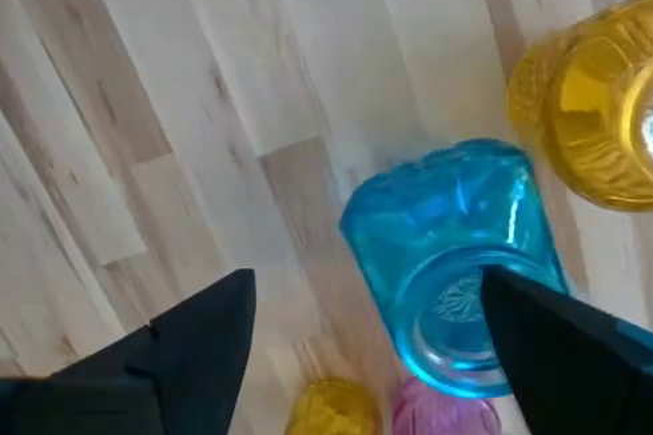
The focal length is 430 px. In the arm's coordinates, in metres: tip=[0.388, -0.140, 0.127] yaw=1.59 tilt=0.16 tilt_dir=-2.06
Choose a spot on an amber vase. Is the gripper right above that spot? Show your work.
Amber vase: at (641, 98)
Going straight down, the gripper lands at: (375, 245)
Error right in the picture ≈ 0.074 m
Error up in the picture ≈ 0.045 m
Picture right, in the arm's axes = (cos(yaw), sin(yaw)) = (cos(1.59), sin(1.59)) = (-0.019, 1.000)
Picture up, in the arm's axes = (-sin(yaw), cos(yaw)) = (-1.000, -0.019)
Move = error right × picture right + error up × picture up = 0.074 × (-0.019, 1.000) + 0.045 × (-1.000, -0.019) = (-0.046, 0.073) m
Goal = tip + move = (0.388, -0.140) + (-0.046, 0.073) = (0.342, -0.067) m
Distance to move = √((-0.046)² + 0.073²) = 0.086 m
Lined up (within 0.02 m)? 0.086 ≥ 0.02, so no
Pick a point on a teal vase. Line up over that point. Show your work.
Teal vase: at (454, 284)
Going straight down, the gripper lands at: (375, 245)
Error right in the picture ≈ 0.022 m
Error up in the picture ≈ -0.005 m
Picture right, in the arm's axes = (cos(yaw), sin(yaw)) = (cos(1.59), sin(1.59)) = (-0.019, 1.000)
Picture up, in the arm's axes = (-sin(yaw), cos(yaw)) = (-1.000, -0.019)
Move = error right × picture right + error up × picture up = 0.022 × (-0.019, 1.000) + (-0.005) × (-1.000, -0.019) = (0.005, 0.022) m
Goal = tip + move = (0.388, -0.140) + (0.005, 0.022) = (0.393, -0.118) m
Distance to move = √(0.005² + 0.022²) = 0.023 m
Lined up to begin with (within 0.02 m)? 0.023 ≥ 0.02, so no
